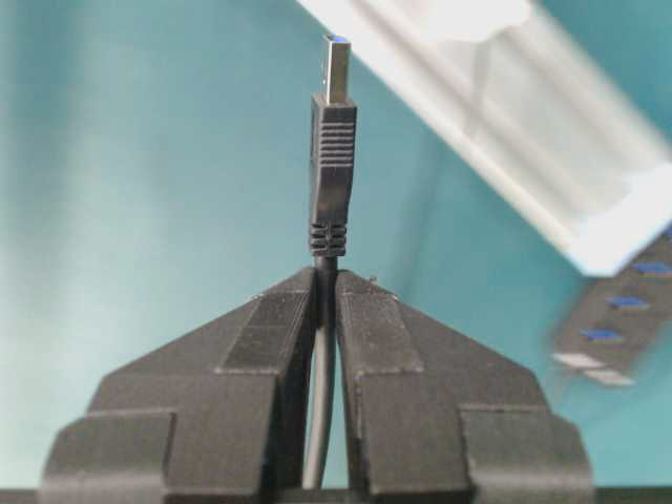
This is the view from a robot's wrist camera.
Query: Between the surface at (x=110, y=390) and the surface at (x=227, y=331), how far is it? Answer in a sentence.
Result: The actual distance between the surface at (x=227, y=331) and the surface at (x=110, y=390) is close to 2.8 centimeters.
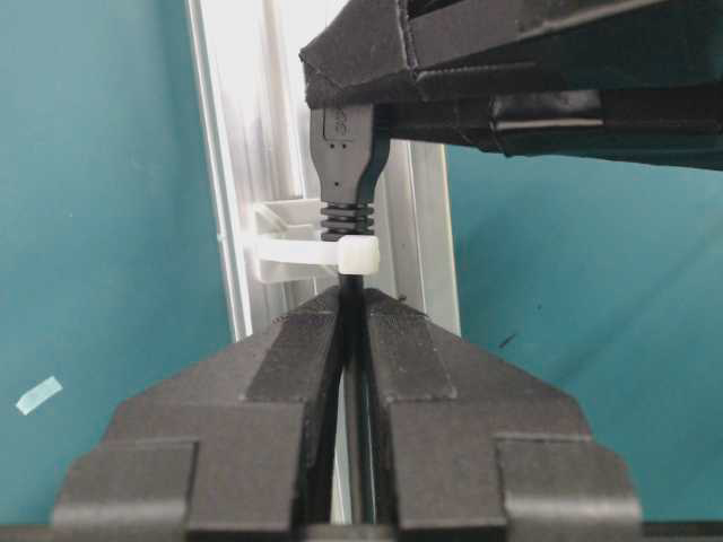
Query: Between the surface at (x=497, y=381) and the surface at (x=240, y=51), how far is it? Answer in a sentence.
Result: The actual distance between the surface at (x=240, y=51) and the surface at (x=497, y=381) is close to 12.4 centimeters.
